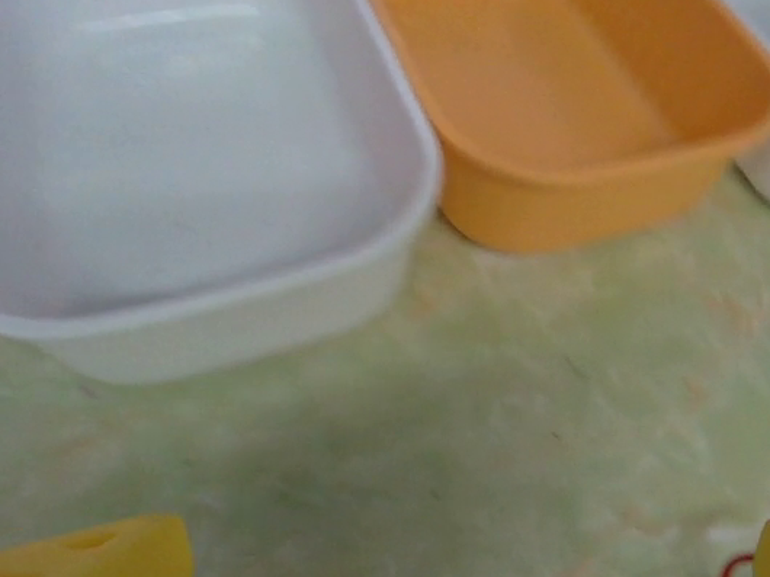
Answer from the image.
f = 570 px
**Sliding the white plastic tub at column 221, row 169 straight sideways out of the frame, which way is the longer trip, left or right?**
Right

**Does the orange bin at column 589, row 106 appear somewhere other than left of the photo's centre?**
Yes

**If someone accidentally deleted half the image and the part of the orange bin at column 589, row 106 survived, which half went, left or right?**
Left

